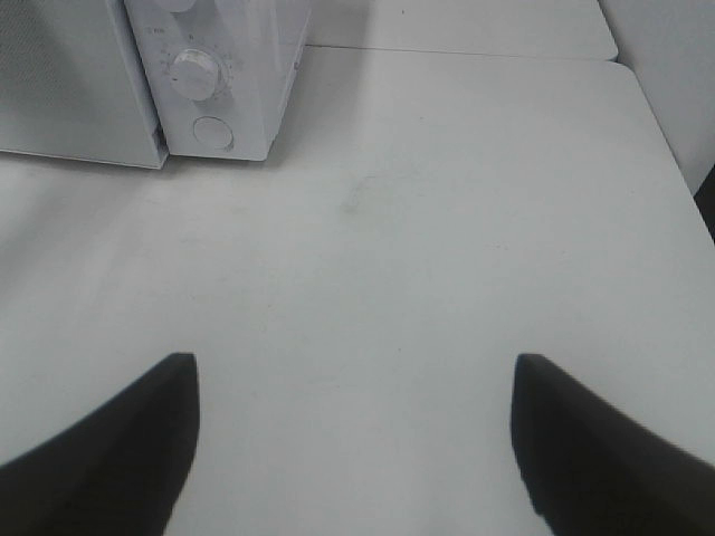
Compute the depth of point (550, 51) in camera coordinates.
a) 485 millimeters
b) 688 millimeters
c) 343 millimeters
b) 688 millimeters
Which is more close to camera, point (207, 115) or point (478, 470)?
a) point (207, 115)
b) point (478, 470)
b) point (478, 470)
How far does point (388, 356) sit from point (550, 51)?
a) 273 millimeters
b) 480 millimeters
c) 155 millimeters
b) 480 millimeters
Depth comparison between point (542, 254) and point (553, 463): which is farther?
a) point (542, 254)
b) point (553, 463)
a) point (542, 254)
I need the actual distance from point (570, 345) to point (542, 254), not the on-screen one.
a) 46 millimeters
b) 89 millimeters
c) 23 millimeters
b) 89 millimeters
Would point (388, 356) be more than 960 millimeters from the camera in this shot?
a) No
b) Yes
a) No
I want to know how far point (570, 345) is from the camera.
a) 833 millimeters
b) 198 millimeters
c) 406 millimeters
c) 406 millimeters
